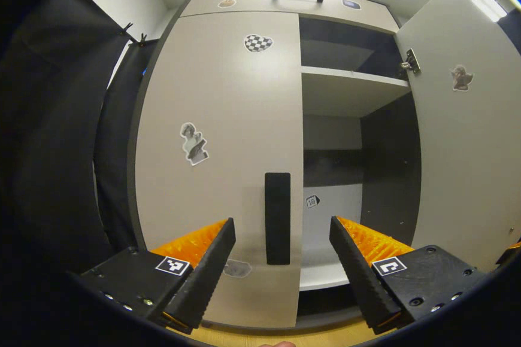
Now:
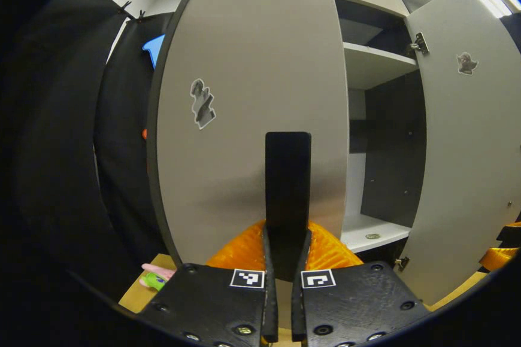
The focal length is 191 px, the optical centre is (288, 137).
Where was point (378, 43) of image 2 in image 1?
[370, 66]
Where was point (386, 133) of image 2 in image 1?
[381, 162]
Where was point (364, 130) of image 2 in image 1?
[361, 160]
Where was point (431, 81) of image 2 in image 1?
[424, 103]
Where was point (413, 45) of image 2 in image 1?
[404, 65]
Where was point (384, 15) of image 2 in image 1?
[373, 34]
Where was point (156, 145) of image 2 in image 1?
[135, 174]
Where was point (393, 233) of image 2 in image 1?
hidden
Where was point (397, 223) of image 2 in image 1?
hidden
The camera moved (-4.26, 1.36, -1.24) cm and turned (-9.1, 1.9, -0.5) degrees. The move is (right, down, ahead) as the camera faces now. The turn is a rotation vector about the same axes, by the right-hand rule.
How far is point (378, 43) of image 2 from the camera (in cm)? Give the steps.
In image 1: (370, 66)
Lens distortion: too large to triangulate
Depth by eye ≈ 45.0 cm
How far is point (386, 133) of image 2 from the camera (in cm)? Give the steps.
In image 1: (381, 162)
Lens distortion: too large to triangulate
Depth by eye ≈ 47.7 cm
